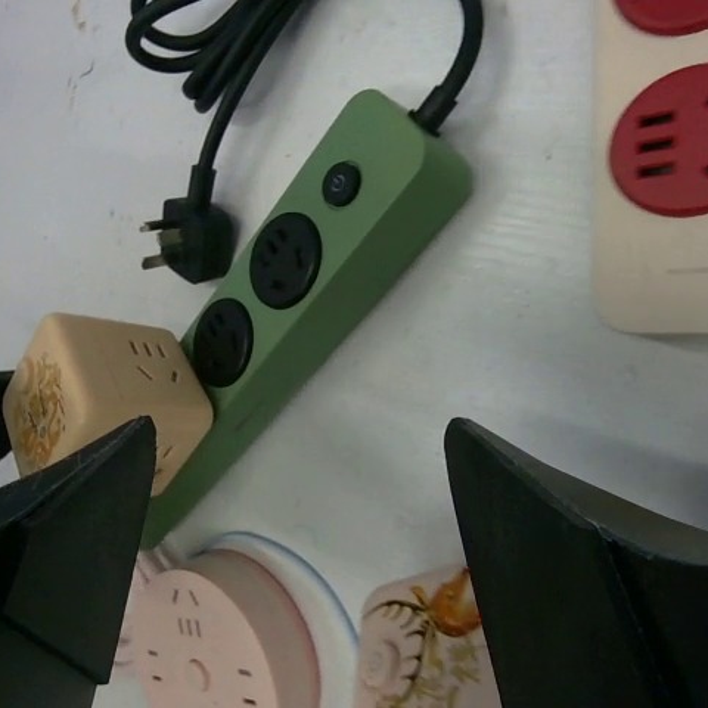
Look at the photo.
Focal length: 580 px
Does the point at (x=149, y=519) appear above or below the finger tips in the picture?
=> Below
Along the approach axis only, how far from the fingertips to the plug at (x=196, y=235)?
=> Roughly 124 millimeters
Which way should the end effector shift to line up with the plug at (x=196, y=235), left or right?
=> Left
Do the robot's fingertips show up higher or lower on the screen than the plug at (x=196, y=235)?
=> Lower
